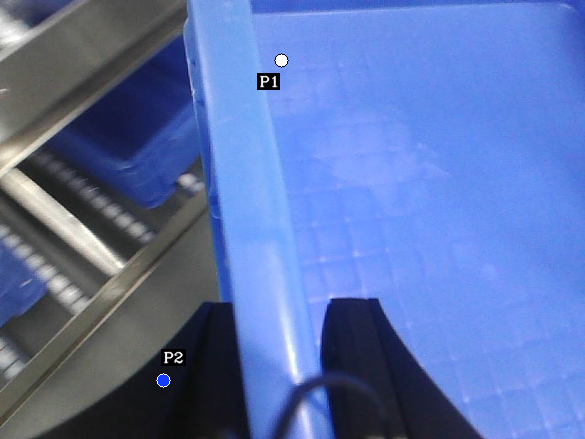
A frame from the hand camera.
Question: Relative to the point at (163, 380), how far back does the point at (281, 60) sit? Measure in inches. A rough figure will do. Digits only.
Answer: 9

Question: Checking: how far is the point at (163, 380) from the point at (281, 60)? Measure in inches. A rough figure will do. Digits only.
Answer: 10

